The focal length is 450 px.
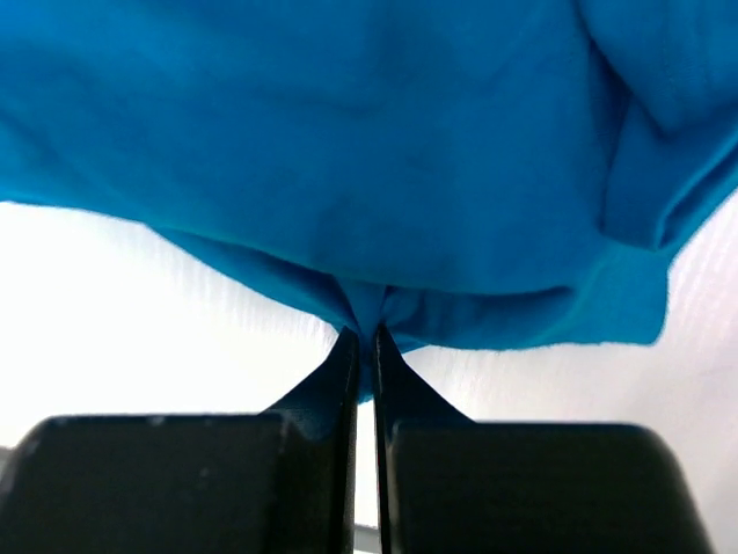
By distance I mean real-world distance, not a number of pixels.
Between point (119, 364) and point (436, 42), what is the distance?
0.164 m

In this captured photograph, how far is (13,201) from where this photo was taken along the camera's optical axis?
14.7 cm

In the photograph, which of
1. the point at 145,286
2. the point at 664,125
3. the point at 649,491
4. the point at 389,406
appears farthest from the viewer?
the point at 145,286

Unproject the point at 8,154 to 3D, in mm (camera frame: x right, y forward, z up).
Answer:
(-109, 137, 37)

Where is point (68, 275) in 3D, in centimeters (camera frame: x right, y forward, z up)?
(-11.1, 16.7, 0.1)

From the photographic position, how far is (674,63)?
0.341 ft

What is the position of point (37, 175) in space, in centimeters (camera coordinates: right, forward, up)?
(-10.2, 14.0, 3.1)

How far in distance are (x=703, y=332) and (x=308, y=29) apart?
0.513 ft

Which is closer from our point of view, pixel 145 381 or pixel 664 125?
pixel 664 125

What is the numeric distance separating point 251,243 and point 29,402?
138mm

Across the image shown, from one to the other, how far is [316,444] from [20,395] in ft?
0.689

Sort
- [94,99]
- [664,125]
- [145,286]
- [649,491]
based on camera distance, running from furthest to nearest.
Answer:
[145,286], [94,99], [664,125], [649,491]

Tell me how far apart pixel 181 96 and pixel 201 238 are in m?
0.042

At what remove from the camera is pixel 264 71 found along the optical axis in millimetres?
124

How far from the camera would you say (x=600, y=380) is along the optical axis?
0.162 meters

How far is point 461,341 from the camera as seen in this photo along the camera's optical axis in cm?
14.8

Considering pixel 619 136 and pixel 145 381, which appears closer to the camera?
pixel 619 136

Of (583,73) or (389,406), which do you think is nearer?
(389,406)

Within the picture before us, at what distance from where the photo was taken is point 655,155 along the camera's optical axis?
0.376ft

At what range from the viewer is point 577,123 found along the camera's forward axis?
121 mm

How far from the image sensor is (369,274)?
140 mm

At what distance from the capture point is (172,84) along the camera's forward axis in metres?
0.128
